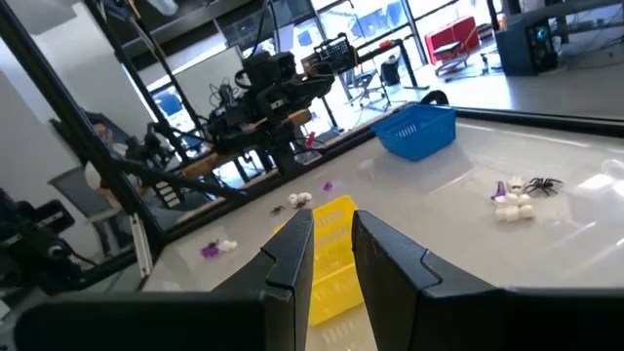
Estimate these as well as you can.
[request] Can you tell how far pixel column 409, row 63 is from the camera? Reply in plain English.
[reply] Pixel column 409, row 63 sits about 378.4 cm away.
[request] How far are pixel column 402, row 69 and pixel column 409, row 63 from each other? Reply in plain English.
[reply] approx 10.1 cm
[request] What depth would a depth sensor at the camera report for pixel column 381, row 19? Reply in plain English.
[reply] Somewhere near 382.3 cm.
[request] What's the camera depth reading for pixel column 510, row 179? Reply in plain English.
[reply] I'd say 39.0 cm.
[request] Tell me how far it is between pixel column 313, row 142 and pixel column 410, row 123. Reply in plain English.
[reply] approx 28.6 cm
[request] Please give distance of pixel column 151, row 243 from pixel column 510, row 179. Reply in plain English.
[reply] That's roughly 73.7 cm.
[request] Could you estimate how far pixel column 402, row 69 is from the camera? Reply in plain English.
[reply] Its depth is about 380.9 cm.
[request] closer one? pixel column 313, row 142 / pixel column 151, row 243
Reply in plain English.
[reply] Pixel column 151, row 243 is closer to the camera.
